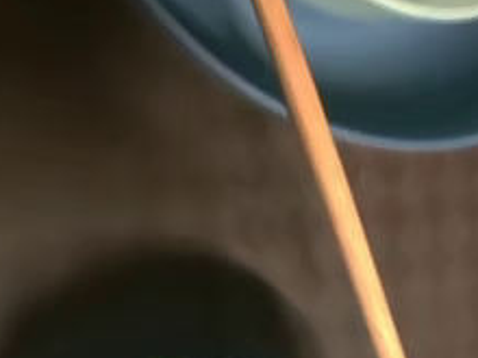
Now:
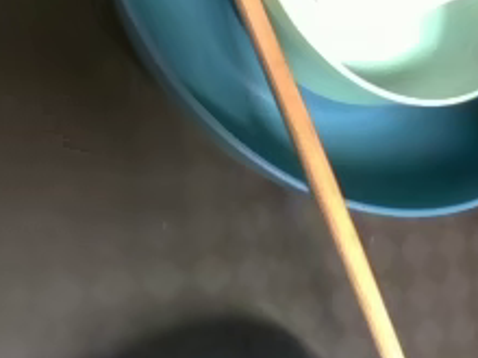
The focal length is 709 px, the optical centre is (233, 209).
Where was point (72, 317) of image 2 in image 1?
[7, 255]
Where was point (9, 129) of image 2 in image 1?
out of view
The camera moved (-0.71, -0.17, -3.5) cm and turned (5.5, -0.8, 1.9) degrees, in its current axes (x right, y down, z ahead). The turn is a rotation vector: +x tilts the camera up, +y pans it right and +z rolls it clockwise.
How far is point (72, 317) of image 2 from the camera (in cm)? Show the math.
Match in image 1: (7, 255)
Lens distortion: small
Corrected for the turn = (7, 255) rotated by (-5.5, 0.8, -1.9) degrees = (18, 331)
Disparity in x = 18 - 72 = -54 px
Pixels from centre = 18 - 233 = -215 px
Depth = (focal length * move right - pixels from centre * move ahead) / disparity = (709 * (-0.71) - (-215) * (-3.5)) / (-54) = (-503.39 - 752.5) / (-54) = -1255.89 / (-54) = 23.3 cm
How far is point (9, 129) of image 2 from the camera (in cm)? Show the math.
Match in image 1: out of view, so can't triangulate
Depth ≈ 22.9 cm
